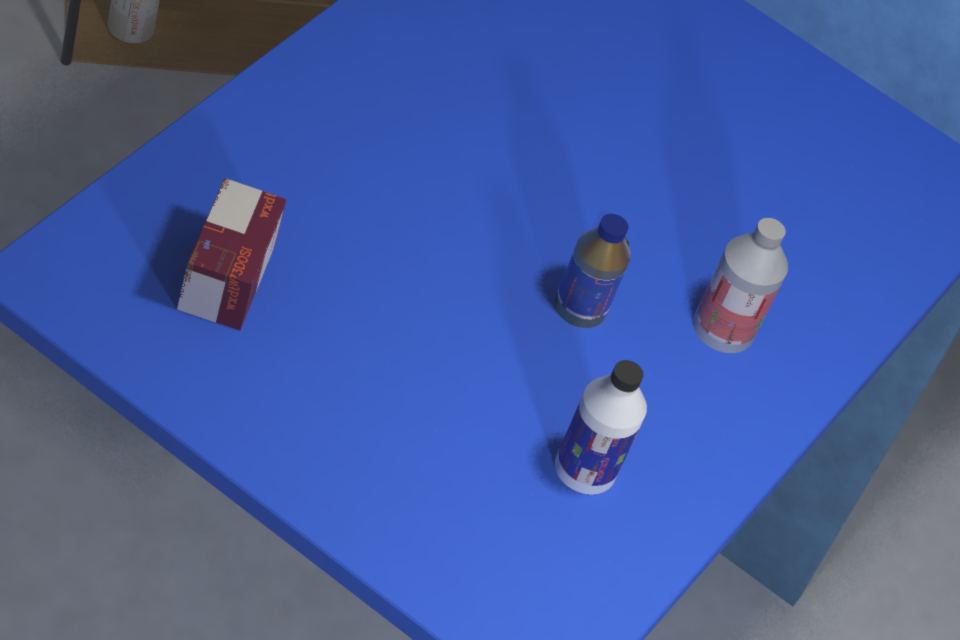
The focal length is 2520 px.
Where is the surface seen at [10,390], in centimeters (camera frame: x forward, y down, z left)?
(358.8, 10.0, 66.9)

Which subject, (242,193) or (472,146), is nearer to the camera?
(242,193)

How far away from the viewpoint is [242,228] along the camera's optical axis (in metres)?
2.568

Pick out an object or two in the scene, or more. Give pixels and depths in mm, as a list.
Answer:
- bottle [742, 288]: 2641 mm

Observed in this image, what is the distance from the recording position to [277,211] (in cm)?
259.3

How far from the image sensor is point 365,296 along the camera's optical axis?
2.650 meters

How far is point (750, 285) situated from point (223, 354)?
1.816 ft

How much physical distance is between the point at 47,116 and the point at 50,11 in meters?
0.234

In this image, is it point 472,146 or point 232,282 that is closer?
point 232,282

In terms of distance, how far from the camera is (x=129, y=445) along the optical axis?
11.732 feet

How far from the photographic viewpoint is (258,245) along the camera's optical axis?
8.393ft

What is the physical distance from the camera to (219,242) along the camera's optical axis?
2549 mm

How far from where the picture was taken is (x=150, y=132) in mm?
3966

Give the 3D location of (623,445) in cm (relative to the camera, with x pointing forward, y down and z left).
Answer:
(249.6, 12.4, -14.2)

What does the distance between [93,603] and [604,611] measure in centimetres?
113.7

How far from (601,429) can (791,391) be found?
0.317m

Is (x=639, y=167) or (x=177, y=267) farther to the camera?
(x=639, y=167)

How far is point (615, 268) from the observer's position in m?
2.625
